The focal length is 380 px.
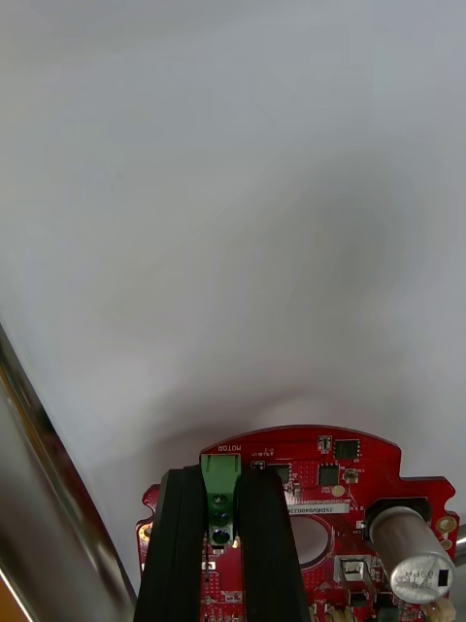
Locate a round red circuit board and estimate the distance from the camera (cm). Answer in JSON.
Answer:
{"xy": [330, 486], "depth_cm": 10.7}

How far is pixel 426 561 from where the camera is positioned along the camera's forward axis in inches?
3.71

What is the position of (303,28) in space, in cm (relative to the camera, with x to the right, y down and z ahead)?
(2.1, -7.1, 9.8)

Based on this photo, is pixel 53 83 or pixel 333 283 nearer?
pixel 53 83

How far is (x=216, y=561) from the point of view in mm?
108

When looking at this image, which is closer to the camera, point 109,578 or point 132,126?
point 132,126

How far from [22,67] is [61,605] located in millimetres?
150

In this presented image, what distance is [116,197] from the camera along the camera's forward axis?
0.332ft

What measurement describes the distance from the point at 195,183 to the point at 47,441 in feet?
0.283

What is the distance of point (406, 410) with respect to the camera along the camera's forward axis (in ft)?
0.434

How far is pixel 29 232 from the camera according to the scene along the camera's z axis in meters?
0.100

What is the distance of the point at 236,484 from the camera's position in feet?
0.321

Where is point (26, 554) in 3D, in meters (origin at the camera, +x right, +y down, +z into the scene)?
(-0.056, 0.072, 0.107)

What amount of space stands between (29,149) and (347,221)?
0.289 feet

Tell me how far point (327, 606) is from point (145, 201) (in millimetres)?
129

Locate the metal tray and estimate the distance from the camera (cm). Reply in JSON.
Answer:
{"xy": [40, 506], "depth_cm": 10.9}

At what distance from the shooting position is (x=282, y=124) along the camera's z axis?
0.103 m

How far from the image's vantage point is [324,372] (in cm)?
12.4
